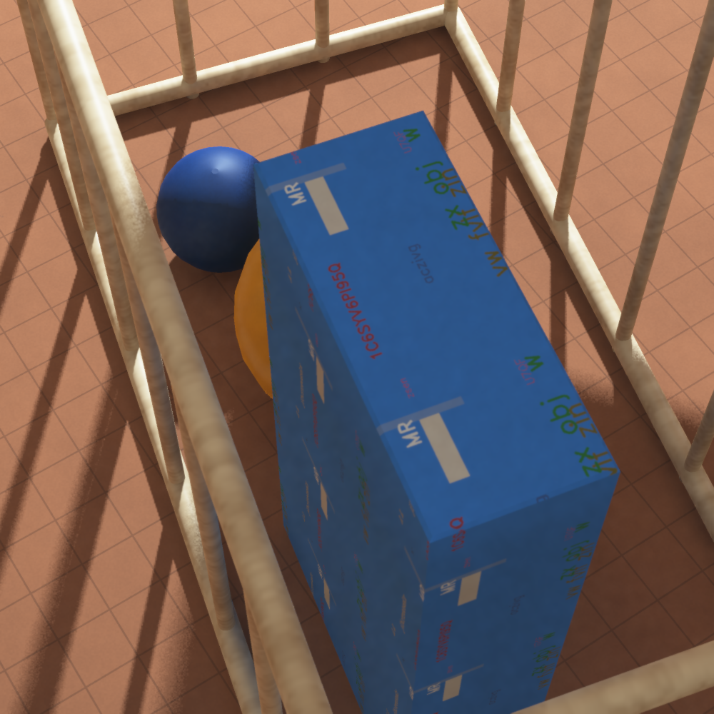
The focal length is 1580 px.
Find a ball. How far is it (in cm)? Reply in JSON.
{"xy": [210, 208], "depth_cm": 48.2}
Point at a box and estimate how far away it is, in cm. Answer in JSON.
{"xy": [421, 429], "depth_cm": 28.6}
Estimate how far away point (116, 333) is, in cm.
49.3
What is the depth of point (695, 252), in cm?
51.8
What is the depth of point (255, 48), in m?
0.56
